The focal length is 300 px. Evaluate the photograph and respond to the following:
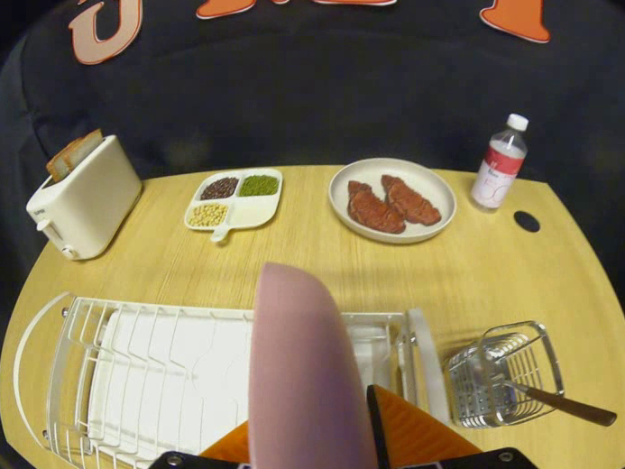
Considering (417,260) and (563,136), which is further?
(563,136)

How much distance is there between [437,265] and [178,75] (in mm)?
620

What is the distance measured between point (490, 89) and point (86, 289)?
812 millimetres

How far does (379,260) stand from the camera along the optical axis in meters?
0.375

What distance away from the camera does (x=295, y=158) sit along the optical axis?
617 millimetres

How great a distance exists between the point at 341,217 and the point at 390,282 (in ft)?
0.413

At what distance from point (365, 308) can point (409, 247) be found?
0.401ft

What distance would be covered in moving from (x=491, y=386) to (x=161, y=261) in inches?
17.59

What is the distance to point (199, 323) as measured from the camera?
1.009 ft

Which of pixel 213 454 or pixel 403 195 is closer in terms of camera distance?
pixel 213 454

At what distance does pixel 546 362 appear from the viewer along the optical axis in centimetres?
23.3

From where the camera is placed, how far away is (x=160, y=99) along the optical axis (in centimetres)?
51.5

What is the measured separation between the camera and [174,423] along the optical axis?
224 millimetres

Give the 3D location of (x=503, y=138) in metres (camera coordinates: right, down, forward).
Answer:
(0.267, -0.171, 0.341)

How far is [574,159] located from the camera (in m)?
0.460

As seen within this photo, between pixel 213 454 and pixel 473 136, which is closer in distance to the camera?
pixel 213 454

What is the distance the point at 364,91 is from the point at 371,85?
1.9 centimetres

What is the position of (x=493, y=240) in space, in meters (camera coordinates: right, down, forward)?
(0.270, 0.002, 0.385)

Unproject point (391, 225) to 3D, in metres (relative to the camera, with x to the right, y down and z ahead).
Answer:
(0.109, -0.015, 0.397)

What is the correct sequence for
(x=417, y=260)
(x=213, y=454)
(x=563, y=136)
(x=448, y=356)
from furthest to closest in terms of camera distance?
(x=563, y=136)
(x=417, y=260)
(x=448, y=356)
(x=213, y=454)

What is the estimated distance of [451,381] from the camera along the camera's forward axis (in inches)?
9.11

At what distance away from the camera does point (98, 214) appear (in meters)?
0.401

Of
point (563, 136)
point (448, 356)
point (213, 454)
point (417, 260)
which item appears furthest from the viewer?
point (563, 136)
